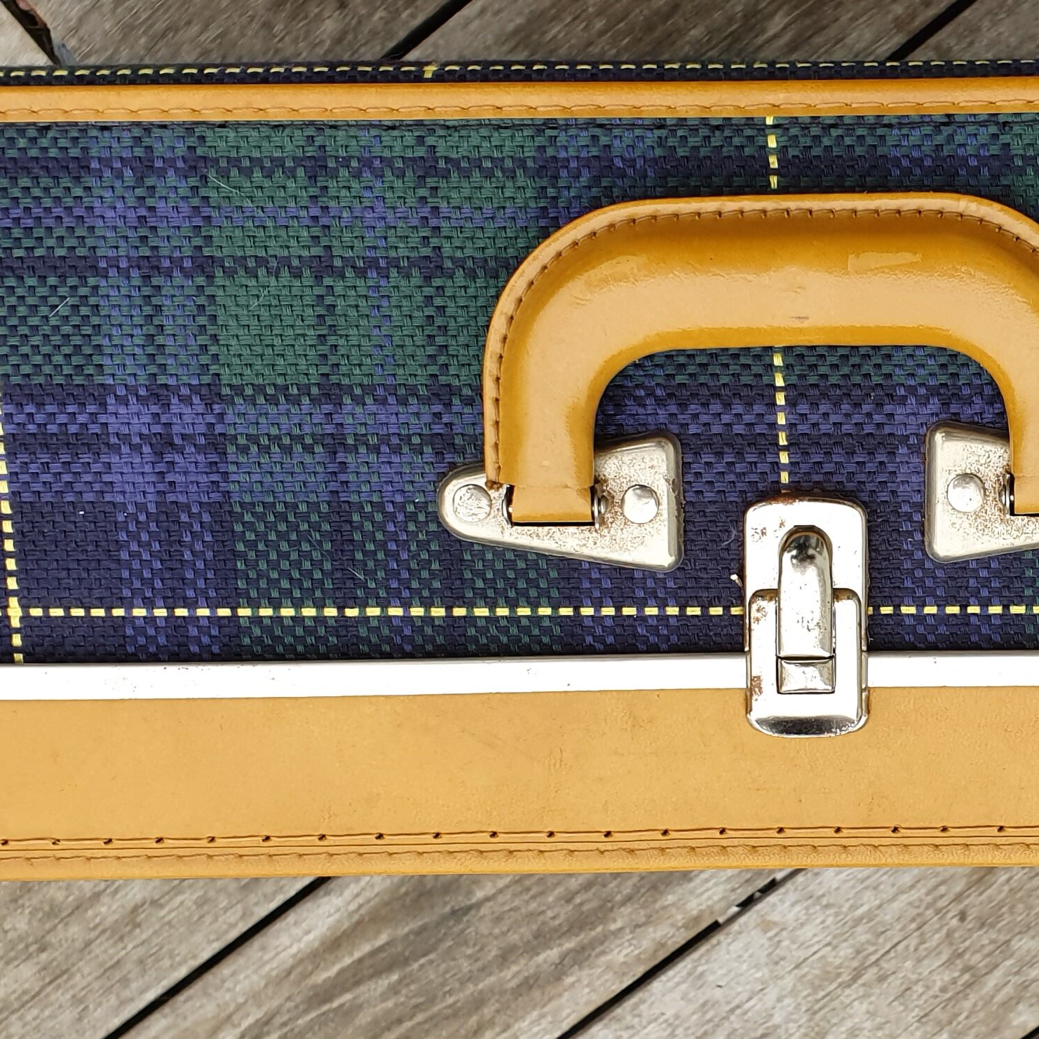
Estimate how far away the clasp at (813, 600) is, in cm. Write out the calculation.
Endpoints: (805, 496), (804, 735)
Physical span ≈ 4.7 cm
Span in the image = √((805 − 804)² + (735 − 496)²) = 239 px
Focal length ≈ 2120 px
Distance from the camera = focal length × physical span ÷ span in the image = 2120 × 4.7 ÷ 239 = 41.7 cm
